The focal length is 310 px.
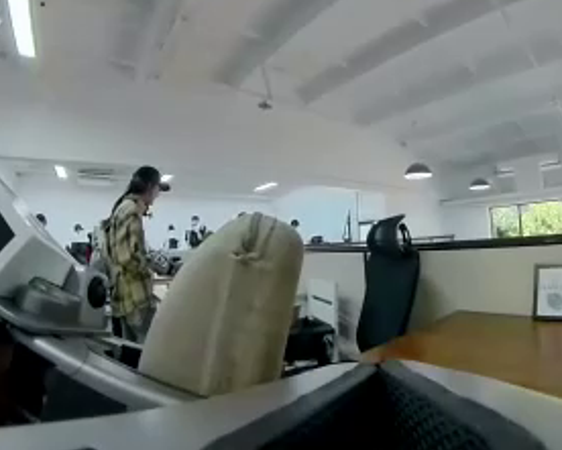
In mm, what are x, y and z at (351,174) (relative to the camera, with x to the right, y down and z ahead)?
(1207, -903, 5284)

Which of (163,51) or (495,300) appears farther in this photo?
(163,51)

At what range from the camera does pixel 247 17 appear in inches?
125.08

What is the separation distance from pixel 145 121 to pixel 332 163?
2.964m

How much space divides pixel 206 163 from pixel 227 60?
148.3cm

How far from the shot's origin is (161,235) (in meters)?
5.304

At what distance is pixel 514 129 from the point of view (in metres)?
4.517

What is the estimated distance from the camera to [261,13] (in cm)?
311.2

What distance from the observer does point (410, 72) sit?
3953 mm

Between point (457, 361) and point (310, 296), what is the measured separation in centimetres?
122.1

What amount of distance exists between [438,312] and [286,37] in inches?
135.84

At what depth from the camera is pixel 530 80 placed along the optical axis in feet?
10.760

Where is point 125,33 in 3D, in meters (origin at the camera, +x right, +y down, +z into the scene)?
(-1.884, -2.067, 3.172)

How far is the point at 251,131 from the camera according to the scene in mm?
4803

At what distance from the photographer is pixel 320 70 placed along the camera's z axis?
425.9 centimetres

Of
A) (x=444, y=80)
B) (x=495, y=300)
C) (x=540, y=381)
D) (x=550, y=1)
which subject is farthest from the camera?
(x=444, y=80)

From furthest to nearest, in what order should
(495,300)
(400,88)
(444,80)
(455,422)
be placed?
(400,88) → (444,80) → (495,300) → (455,422)

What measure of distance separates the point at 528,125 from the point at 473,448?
20.747 ft

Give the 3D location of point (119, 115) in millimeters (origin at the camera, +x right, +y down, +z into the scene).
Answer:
(-2257, -1423, 4091)

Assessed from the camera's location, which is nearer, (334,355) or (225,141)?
(334,355)

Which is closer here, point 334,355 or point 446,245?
point 446,245

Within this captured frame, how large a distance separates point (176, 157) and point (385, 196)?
3680 millimetres

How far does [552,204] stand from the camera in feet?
13.853
